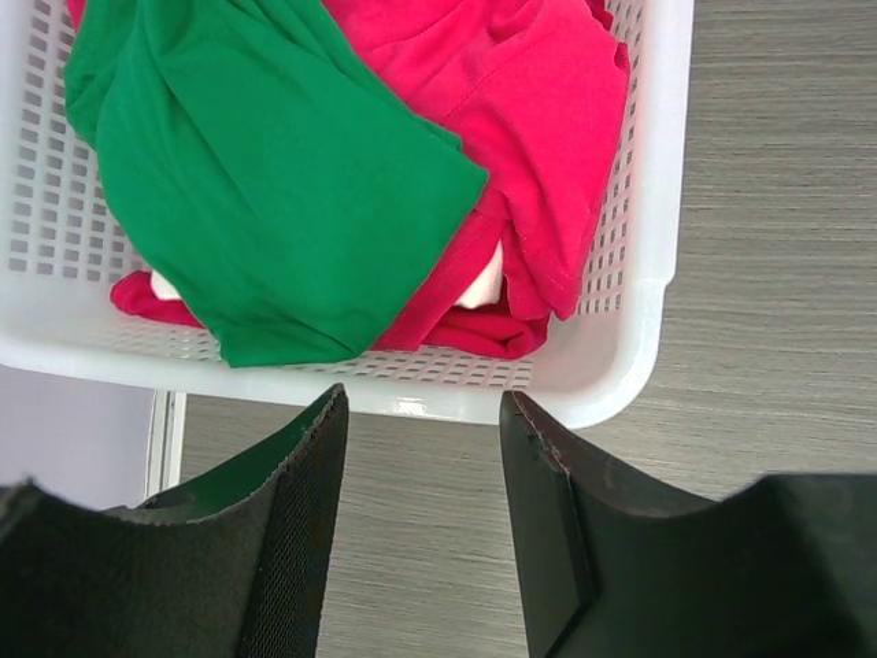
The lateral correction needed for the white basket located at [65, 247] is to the left.
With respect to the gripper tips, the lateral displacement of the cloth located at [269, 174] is 73 mm to the left.
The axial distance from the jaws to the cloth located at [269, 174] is 130 mm.
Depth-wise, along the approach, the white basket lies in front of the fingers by 163 mm.
